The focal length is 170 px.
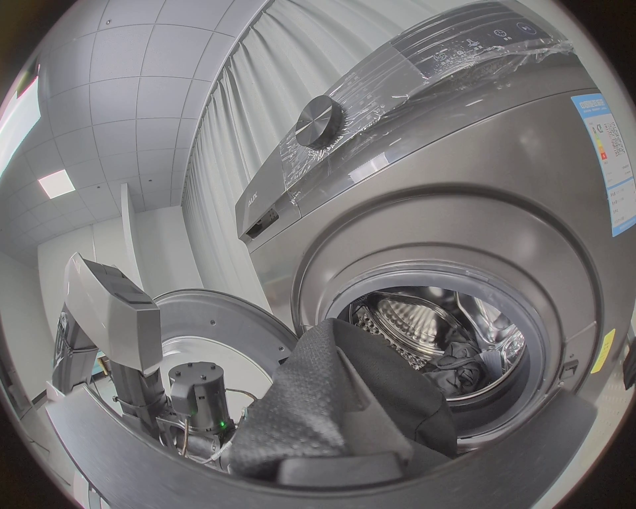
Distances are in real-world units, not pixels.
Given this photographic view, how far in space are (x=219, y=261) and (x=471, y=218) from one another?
2444 mm

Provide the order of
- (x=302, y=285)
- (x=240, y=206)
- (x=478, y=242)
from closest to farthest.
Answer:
(x=478, y=242), (x=302, y=285), (x=240, y=206)

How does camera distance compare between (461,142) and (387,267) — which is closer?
(461,142)

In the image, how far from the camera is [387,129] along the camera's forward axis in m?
0.121

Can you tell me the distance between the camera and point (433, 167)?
0.367 ft

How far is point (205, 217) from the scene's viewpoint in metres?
2.224

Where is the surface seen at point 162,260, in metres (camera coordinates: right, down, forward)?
(-3.294, 0.126, 2.863)

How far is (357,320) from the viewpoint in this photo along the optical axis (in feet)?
1.741

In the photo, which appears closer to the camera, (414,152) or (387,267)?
(414,152)

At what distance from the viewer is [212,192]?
1.836 meters

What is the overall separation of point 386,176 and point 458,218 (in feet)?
0.233

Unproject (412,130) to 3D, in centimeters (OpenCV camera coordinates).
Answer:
(7.5, -10.0, 11.0)

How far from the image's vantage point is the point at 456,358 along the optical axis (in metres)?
0.338

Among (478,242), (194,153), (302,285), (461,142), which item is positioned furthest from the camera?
(194,153)

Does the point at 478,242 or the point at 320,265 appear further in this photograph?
the point at 320,265

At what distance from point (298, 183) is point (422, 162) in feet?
0.452

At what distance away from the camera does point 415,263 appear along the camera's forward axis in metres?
0.152

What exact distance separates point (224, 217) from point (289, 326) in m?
1.746

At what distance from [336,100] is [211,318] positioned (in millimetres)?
364

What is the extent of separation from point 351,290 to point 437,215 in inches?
5.00

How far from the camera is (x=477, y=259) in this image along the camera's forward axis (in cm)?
11.5

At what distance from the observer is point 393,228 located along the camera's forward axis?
16.1 centimetres

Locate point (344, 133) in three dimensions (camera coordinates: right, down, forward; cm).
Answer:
(2.4, -11.5, 14.3)
